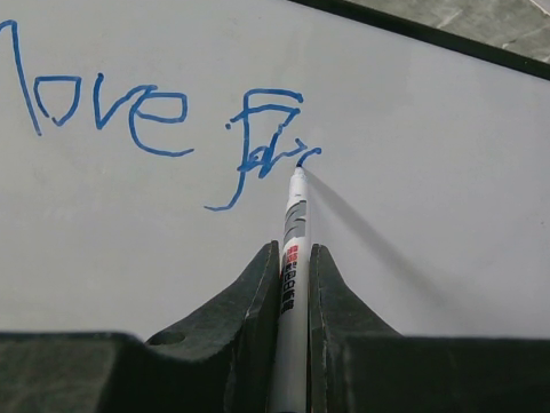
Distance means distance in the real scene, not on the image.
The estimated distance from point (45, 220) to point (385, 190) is 0.187 meters.
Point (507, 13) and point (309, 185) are 0.360 meters apart.
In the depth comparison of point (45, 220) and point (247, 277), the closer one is point (247, 277).
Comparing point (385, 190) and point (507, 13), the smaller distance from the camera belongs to point (385, 190).
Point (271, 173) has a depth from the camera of 0.213 meters.
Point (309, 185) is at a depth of 0.212 meters.
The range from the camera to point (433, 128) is 0.185 meters.
